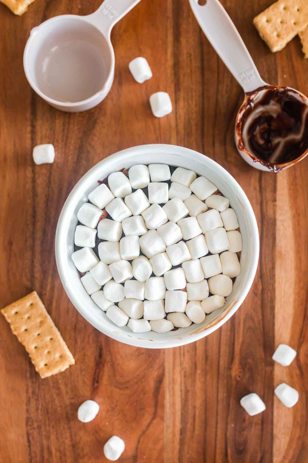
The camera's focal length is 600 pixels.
Work out how far the mini marshmallow near [151, 244] is from the camera's viewpoint.
A. 0.761 m B. 0.400 m
B

What's the distance from my viewpoint to the pile of mini marshmallows near [164, 246]?
A. 1.357 m B. 0.739 m C. 2.489 m D. 0.403 m
D

Work out how far the mini marshmallow near [151, 244] is from the pile of mini marshmallows near [164, 246]. Give it in m.
0.009 m.

For this image, is the white ramekin near [170, 159] less than 0.6 m away from the camera?
A. Yes B. No
A

Give me the range from the camera to the point at [219, 112].
A. 0.425 m B. 0.301 m
A

The white ramekin near [170, 159] is how far from the point at [158, 323]?
A. 0.053 m B. 0.159 m C. 0.076 m D. 0.110 m
D

Estimate the camera's range to the point at [167, 89].
A. 0.707 m B. 0.426 m
B

